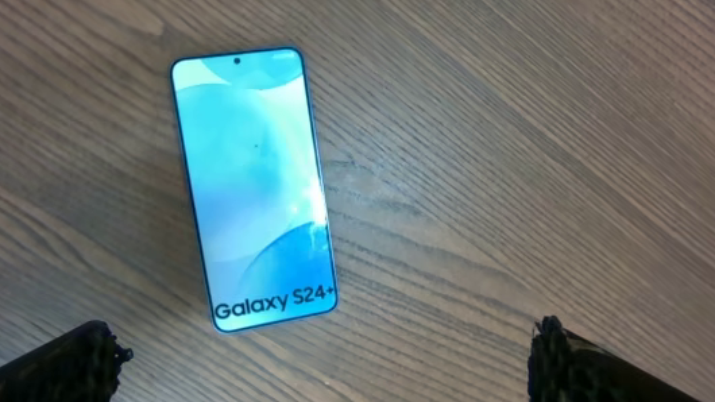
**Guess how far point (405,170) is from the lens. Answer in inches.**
11.0 in

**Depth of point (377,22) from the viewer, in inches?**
10.6 in

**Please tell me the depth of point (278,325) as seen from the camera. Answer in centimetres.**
26.7 cm

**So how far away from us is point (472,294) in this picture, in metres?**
0.299 m

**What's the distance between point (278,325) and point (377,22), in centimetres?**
19.6 cm

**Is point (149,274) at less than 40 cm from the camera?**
yes

